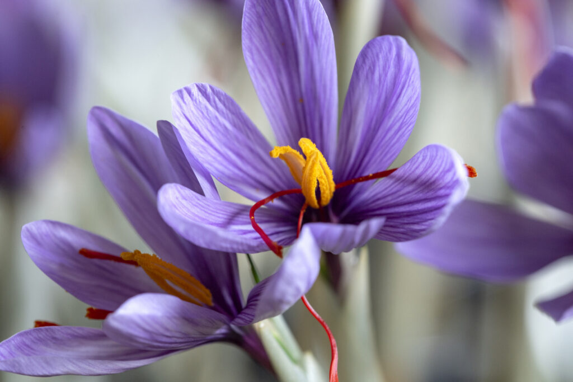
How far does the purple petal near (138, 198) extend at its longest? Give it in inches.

Approximately 1.4 inches

